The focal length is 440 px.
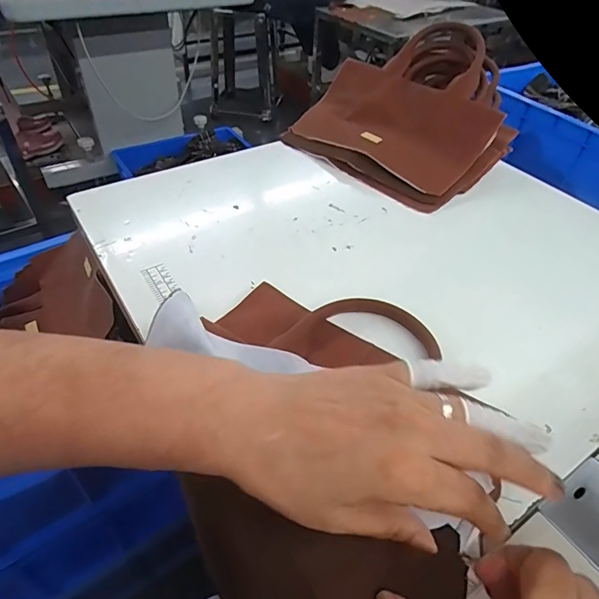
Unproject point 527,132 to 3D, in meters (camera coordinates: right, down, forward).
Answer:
(0.519, -0.379, 1.000)

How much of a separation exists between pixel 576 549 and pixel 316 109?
1.968ft

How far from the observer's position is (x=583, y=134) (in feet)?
3.00

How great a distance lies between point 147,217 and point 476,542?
0.52 meters

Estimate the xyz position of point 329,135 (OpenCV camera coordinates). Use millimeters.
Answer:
(41, -224, 601)

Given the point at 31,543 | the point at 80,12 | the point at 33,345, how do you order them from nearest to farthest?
the point at 33,345 < the point at 31,543 < the point at 80,12

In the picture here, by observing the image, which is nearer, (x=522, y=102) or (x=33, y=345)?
(x=33, y=345)

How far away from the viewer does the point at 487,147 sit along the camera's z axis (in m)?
0.57

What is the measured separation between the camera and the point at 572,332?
1.281 feet

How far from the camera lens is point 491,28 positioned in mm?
1794

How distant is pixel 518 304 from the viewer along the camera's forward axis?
1.363 feet

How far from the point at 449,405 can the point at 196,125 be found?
1876mm

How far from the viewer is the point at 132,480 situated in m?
0.62

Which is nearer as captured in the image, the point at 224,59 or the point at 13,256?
the point at 13,256

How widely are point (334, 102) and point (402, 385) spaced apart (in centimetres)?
51.8

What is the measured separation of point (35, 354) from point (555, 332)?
0.40 meters

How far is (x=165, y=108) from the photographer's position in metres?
2.04

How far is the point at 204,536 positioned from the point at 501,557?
0.17 metres

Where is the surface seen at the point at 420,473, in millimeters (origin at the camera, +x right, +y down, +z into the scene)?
(54, 78, 197)

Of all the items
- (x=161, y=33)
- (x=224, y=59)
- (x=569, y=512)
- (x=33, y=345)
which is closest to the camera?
(x=33, y=345)

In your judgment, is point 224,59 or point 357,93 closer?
point 357,93

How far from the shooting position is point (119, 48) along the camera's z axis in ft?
4.93

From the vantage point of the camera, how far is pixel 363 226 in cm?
49.5
